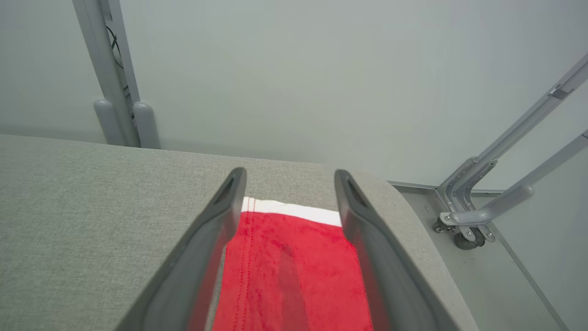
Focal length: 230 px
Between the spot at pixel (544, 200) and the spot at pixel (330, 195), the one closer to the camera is the spot at pixel (330, 195).
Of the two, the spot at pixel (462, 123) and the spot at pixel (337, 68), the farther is the spot at pixel (462, 123).
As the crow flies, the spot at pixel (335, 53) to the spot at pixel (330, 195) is 333 mm.
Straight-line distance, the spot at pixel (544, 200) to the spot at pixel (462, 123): 293 mm.
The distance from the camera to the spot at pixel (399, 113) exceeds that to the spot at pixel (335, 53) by 140 mm.
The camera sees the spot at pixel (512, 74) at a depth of 562 mm.
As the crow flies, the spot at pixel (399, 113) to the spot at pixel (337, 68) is 237 mm.
